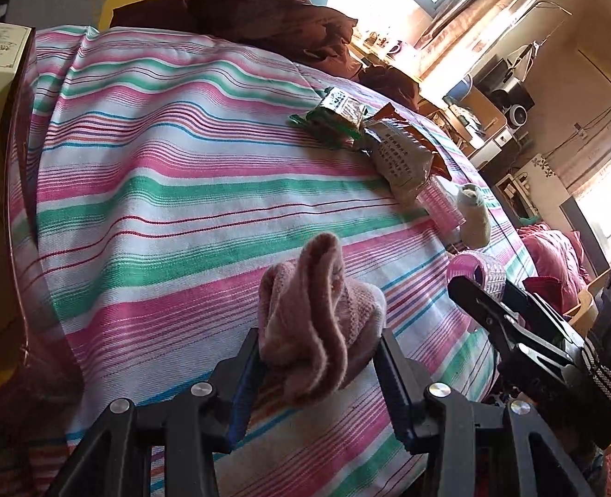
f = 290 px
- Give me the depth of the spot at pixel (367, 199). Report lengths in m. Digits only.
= 0.256
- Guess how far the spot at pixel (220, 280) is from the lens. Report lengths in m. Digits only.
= 0.135
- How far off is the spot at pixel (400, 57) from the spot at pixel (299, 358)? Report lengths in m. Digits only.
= 1.578
